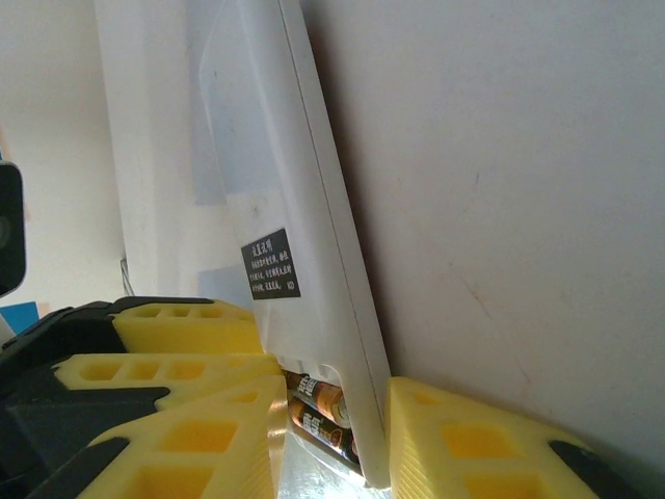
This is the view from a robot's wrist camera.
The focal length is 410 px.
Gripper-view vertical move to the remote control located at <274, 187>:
Up
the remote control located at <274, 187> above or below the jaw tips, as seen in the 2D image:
Above
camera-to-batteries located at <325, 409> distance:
4.0 inches
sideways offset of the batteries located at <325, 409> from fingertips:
Left 0.1 inches
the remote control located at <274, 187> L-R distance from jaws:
Left 0.6 inches
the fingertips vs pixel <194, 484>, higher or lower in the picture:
Higher
